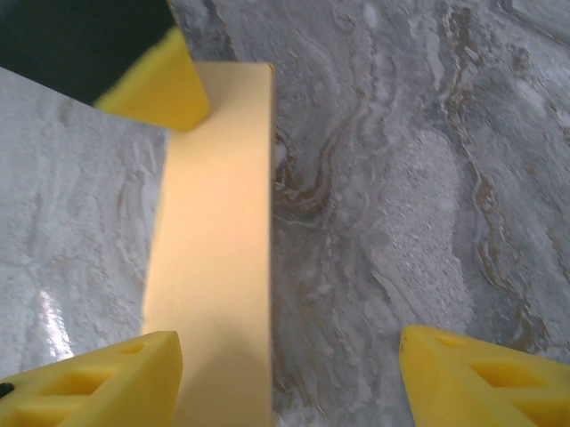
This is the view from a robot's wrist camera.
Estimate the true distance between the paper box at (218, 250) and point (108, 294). About 13.1cm apart.
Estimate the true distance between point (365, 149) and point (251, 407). About 20.1cm apart.
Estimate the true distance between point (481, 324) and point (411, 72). About 20.7cm apart.
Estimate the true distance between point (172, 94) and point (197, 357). About 8.8cm apart.
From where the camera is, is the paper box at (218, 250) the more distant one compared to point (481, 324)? No.
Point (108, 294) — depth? Around 21.3cm.
